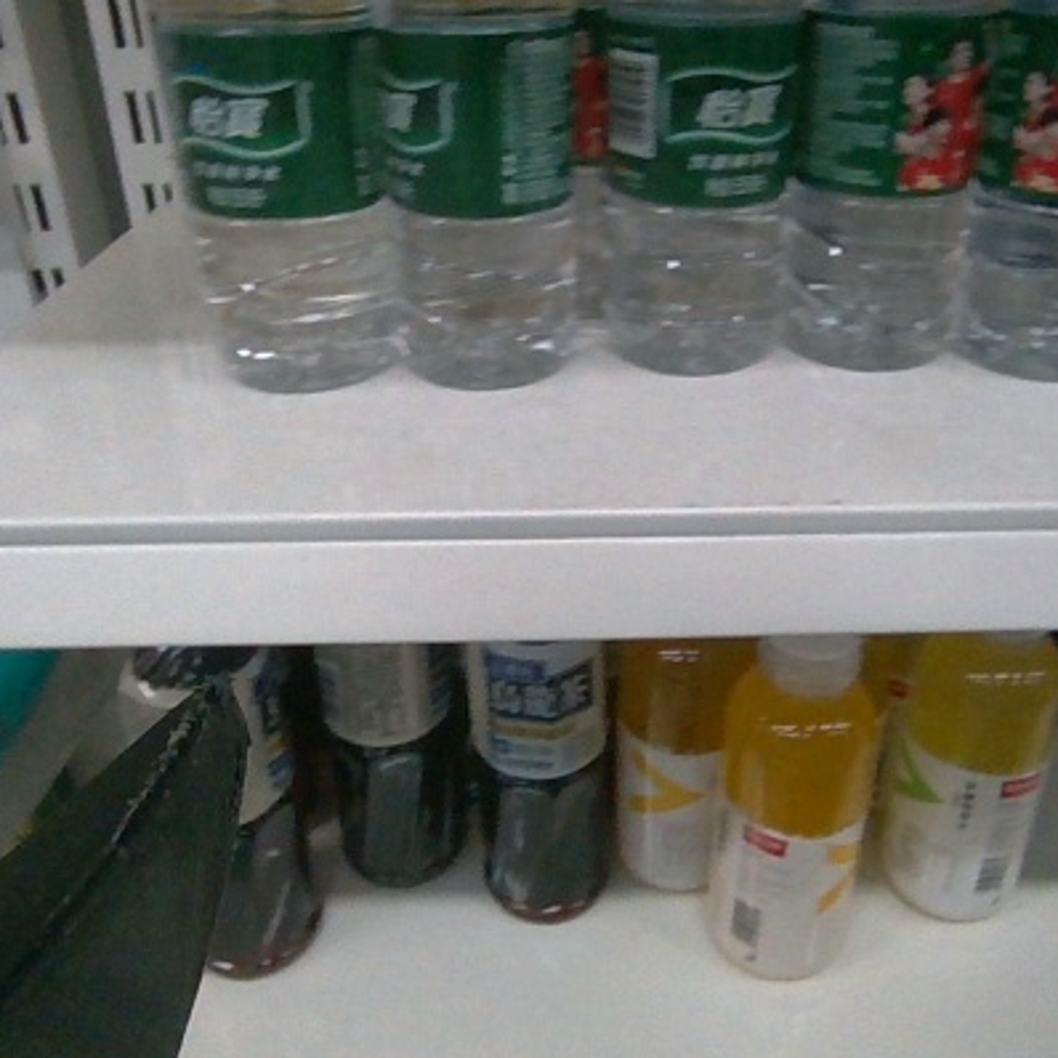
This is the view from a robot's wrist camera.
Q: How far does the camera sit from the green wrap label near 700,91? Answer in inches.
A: 12.7 in
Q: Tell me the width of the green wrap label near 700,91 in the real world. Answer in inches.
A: 2.3 in
